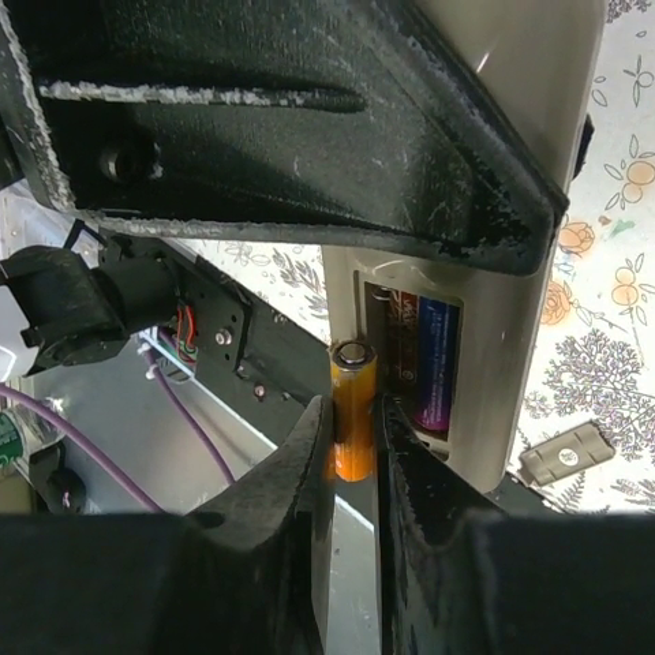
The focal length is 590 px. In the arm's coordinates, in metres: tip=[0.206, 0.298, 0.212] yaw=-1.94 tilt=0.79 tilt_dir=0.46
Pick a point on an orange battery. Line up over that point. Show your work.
Orange battery: at (354, 407)
Going straight down, the gripper lands at: (598, 249)
Error right in the image ≈ 0.007 m (as if seen from straight overhead; perspective puts the point's pixel left of the landing spot)
Error up in the image ≈ 0.006 m (as if seen from straight overhead; perspective puts the point's pixel below the landing spot)
Image right, in the arm's axes = (cos(yaw), sin(yaw)) = (cos(-1.94), sin(-1.94)) = (-0.361, -0.933)
Image up, in the arm's axes = (-sin(yaw), cos(yaw)) = (0.933, -0.361)
Move = error right × image right + error up × image up = 0.007 × (-0.361, -0.933) + 0.006 × (0.933, -0.361) = (0.003, -0.009) m
Goal = tip + move = (0.206, 0.298) + (0.003, -0.009) = (0.209, 0.289) m
Distance to move = √(0.003² + (-0.009)²) = 0.009 m
Lined up to begin with (within 0.02 m)? 0.009 < 0.02, so yes
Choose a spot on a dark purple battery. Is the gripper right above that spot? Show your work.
Dark purple battery: at (437, 362)
Going straight down, the gripper lands at: (598, 249)
Error right in the image ≈ 0.023 m (as if seen from straight overhead; perspective puts the point's pixel left of the landing spot)
Error up in the image ≈ 0.018 m (as if seen from straight overhead; perspective puts the point's pixel below the landing spot)
Image right, in the arm's axes = (cos(yaw), sin(yaw)) = (cos(-1.94), sin(-1.94)) = (-0.361, -0.933)
Image up, in the arm's axes = (-sin(yaw), cos(yaw)) = (0.933, -0.361)
Move = error right × image right + error up × image up = 0.023 × (-0.361, -0.933) + 0.018 × (0.933, -0.361) = (0.008, -0.028) m
Goal = tip + move = (0.206, 0.298) + (0.008, -0.028) = (0.214, 0.270) m
Distance to move = √(0.008² + (-0.028)²) = 0.029 m
Lined up (within 0.02 m)? 0.029 ≥ 0.02, so no
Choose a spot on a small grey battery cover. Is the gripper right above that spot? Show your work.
Small grey battery cover: at (565, 453)
Going straight down, the gripper lands at: (598, 249)
Error right in the image ≈ -0.002 m
Error up in the image ≈ -0.124 m
Image right, in the arm's axes = (cos(yaw), sin(yaw)) = (cos(-1.94), sin(-1.94)) = (-0.361, -0.933)
Image up, in the arm's axes = (-sin(yaw), cos(yaw)) = (0.933, -0.361)
Move = error right × image right + error up × image up = -0.002 × (-0.361, -0.933) + (-0.124) × (0.933, -0.361) = (-0.115, 0.047) m
Goal = tip + move = (0.206, 0.298) + (-0.115, 0.047) = (0.091, 0.345) m
Distance to move = √((-0.115)² + 0.047²) = 0.124 m
Lined up (within 0.02 m)? 0.124 ≥ 0.02, so no
